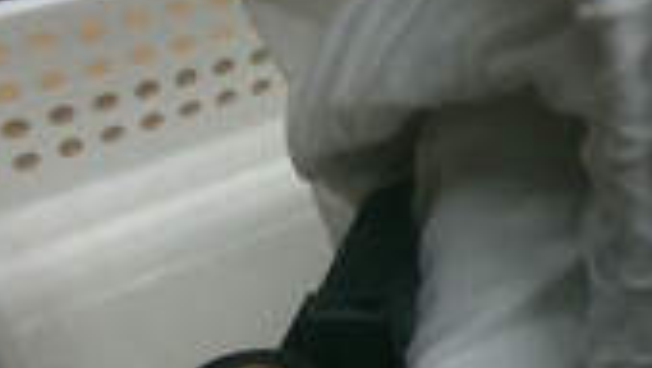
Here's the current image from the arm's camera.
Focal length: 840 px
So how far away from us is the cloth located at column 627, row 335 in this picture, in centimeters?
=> 6.8 cm
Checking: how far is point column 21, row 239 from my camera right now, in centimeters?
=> 32.7 cm
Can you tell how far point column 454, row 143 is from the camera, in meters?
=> 0.088 m
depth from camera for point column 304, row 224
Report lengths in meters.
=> 0.336 m
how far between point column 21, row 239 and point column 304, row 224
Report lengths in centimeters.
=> 9.9 cm
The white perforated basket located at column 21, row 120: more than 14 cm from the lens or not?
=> yes
